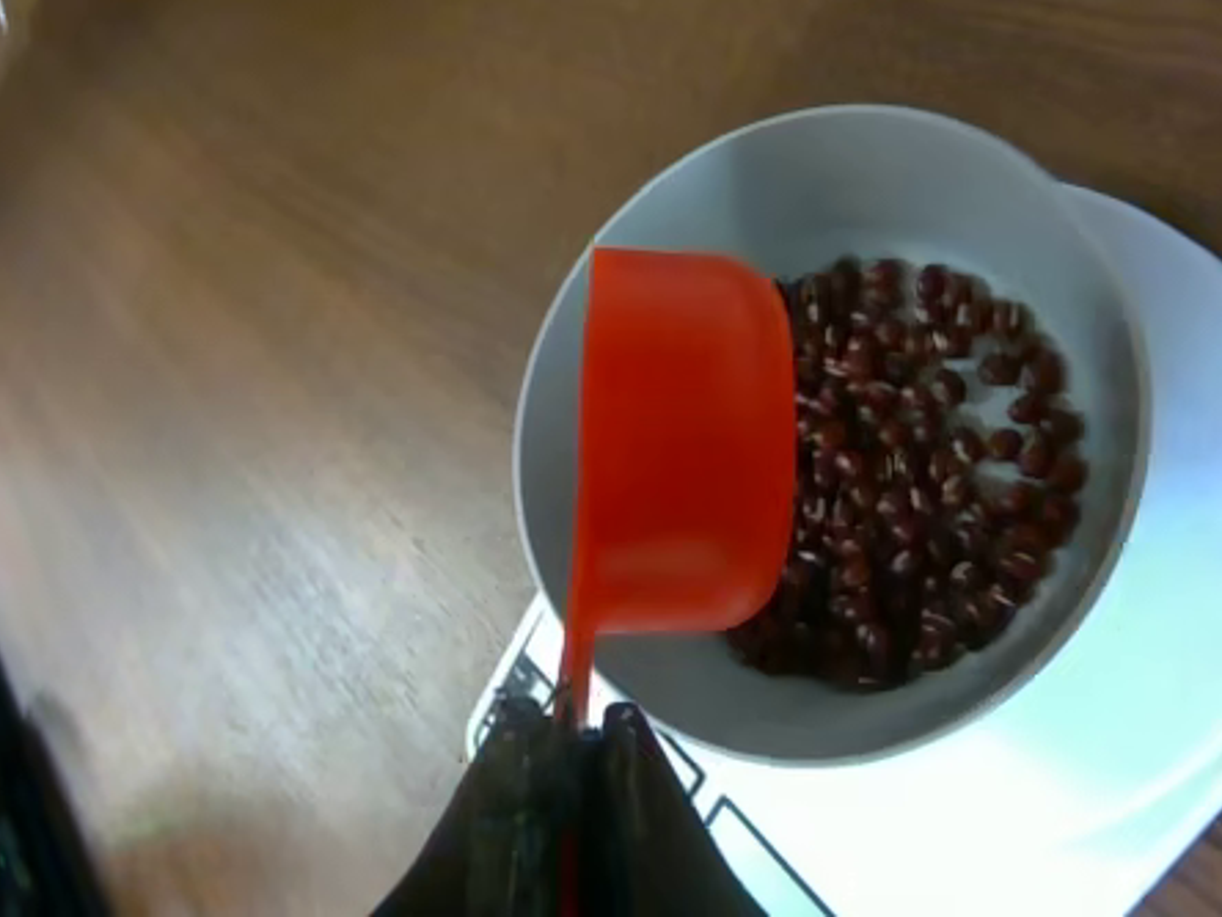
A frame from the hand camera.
<question>Which side of the scoop at 683,464, left or right from the camera's view, is nearer to the beans at 923,502 for a hand to reach in?</question>
<answer>right</answer>
<question>A tray lid slides in from the camera's right side. Which is hidden last: the scoop at 683,464 or the beans at 923,502?</question>
<answer>the scoop</answer>
